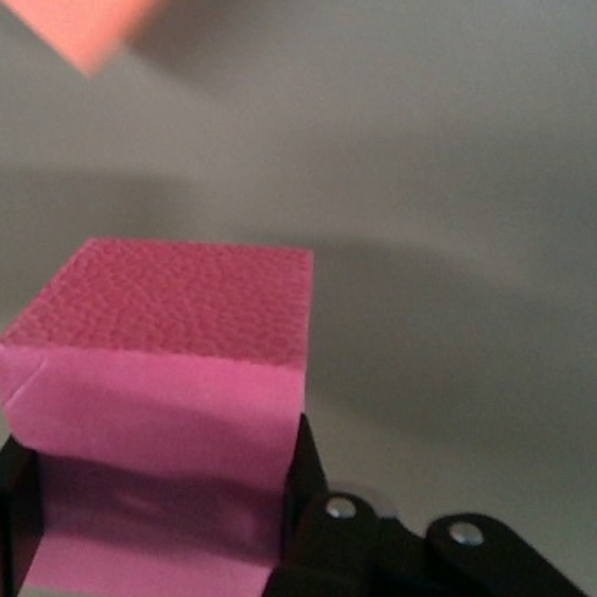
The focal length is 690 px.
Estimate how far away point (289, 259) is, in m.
0.166
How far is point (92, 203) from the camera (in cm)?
26.8
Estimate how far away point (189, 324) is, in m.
0.133
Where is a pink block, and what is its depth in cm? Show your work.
Pixel: (150, 370)
Edge pixels: (5, 412), (295, 434)
Apparent size = √((295 - 5)² + (434 - 412)²) = 291 px
Actual size ≈ 5.4 cm
Distance from the camera = focal length × actual size / apparent size = 690 × 5.4 / 291 = 12.8 cm
